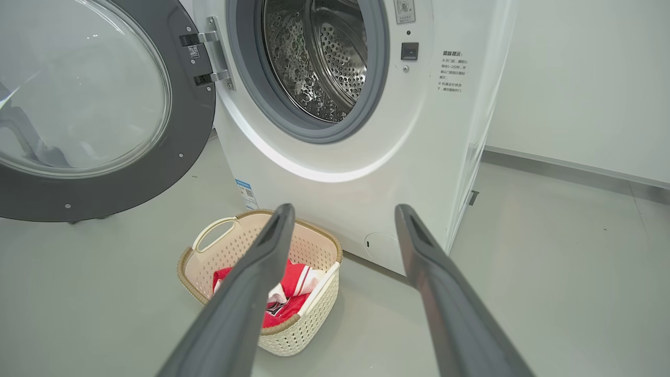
In this picture, how far from the camera is the grey gasket @ (374, 78)? Tell me briefly.
About 366 mm from the camera.
How far back from the lens is pixel (536, 61)? Answer in a sentence.
It's roughly 682 mm from the lens.
Distance between pixel (357, 348) and the grey gasket @ (374, 78) please
Answer in a sentence.
I'd say 455 mm.
Please tell me the depth of pixel (561, 357) as seen from the camera. Answer in a sentence.
The camera is 427 mm from pixel (561, 357).
So how far away from us is pixel (357, 348) in this picture? Answer in a sentence.
It's 473 mm away.
Pixel (154, 285) is how far from the camera? Answer in a sentence.
The depth is 629 mm.
Which is at a greater distance from the camera, pixel (468, 39) or pixel (490, 259)? Answer in a sentence.
I think pixel (490, 259).
